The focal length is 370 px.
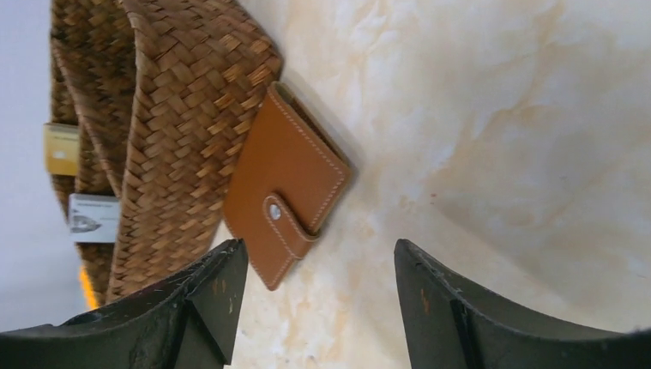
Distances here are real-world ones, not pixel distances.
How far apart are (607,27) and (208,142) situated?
7.76 inches

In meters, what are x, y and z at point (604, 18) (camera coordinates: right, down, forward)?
(0.086, -0.051, 0.115)

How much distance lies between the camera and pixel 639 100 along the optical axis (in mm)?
110

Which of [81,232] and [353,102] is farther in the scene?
[81,232]

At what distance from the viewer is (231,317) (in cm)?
12.3

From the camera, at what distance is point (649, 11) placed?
0.11 m

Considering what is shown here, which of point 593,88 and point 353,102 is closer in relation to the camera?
point 593,88

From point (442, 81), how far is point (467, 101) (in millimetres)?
14

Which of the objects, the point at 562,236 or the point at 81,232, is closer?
the point at 562,236

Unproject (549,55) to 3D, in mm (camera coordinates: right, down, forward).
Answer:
(76, -44, 126)

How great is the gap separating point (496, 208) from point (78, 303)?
95.0 cm

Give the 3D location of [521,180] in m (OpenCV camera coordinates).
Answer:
(0.073, -0.001, 0.136)

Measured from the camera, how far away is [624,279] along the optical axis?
117mm

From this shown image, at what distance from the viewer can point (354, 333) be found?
0.680ft

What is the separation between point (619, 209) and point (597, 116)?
31mm

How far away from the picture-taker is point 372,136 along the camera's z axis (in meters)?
0.18

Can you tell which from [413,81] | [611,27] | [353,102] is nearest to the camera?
[611,27]

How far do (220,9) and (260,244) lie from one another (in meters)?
0.14

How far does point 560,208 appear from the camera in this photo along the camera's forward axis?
0.13m

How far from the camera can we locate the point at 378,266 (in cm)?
19.0

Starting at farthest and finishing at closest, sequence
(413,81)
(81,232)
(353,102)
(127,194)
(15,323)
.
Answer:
(15,323) > (81,232) > (127,194) > (353,102) > (413,81)

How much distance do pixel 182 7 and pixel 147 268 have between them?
0.627 ft

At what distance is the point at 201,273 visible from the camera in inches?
4.02
